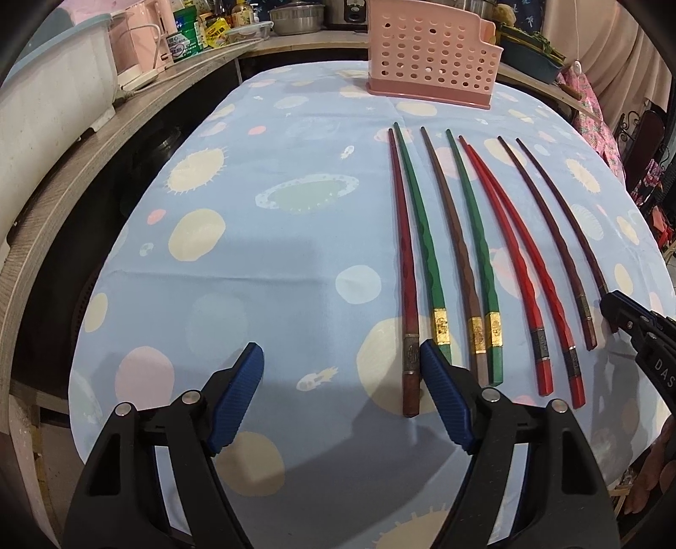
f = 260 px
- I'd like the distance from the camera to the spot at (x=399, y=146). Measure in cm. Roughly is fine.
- 21 cm
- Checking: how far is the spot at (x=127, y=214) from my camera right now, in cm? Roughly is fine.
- 42 cm
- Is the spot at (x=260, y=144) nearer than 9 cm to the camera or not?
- no
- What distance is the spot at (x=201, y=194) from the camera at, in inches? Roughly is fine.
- 7 in
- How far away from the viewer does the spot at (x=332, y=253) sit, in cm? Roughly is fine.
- 15 cm
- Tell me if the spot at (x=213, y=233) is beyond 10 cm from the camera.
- yes
